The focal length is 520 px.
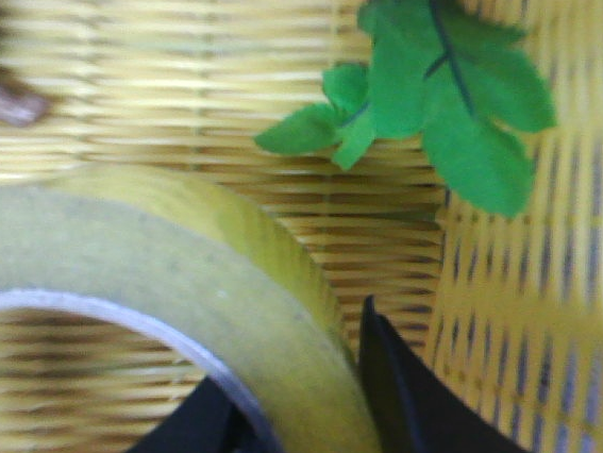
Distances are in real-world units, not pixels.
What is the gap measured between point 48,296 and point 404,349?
6.1 cm

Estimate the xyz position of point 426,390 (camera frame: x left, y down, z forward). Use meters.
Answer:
(-0.020, 0.026, 0.083)

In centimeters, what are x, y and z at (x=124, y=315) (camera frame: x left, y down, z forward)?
(2.5, 1.3, 7.6)

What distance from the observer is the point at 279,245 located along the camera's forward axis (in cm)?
9.7

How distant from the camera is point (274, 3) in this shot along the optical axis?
15.5cm

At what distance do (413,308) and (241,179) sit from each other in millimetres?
67

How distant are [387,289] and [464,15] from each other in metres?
0.08

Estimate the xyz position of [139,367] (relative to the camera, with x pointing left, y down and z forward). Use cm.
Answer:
(5.0, 4.3, 16.2)

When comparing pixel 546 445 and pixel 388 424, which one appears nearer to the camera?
pixel 388 424

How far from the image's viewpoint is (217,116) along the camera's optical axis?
0.519 ft

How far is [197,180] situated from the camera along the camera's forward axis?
10.0 cm

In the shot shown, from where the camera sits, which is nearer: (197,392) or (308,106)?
(197,392)

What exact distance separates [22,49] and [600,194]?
0.518ft

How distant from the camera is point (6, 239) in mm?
76

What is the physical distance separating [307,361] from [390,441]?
2.0cm

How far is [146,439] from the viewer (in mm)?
73

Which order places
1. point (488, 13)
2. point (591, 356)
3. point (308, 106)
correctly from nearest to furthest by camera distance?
point (591, 356)
point (488, 13)
point (308, 106)

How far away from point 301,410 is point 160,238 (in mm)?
34

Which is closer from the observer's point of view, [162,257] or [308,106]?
[162,257]

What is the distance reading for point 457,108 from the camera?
135mm

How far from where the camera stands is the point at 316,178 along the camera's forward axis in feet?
0.53

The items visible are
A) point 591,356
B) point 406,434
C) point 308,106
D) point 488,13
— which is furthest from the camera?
point 308,106

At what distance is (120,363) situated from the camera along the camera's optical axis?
0.16 meters
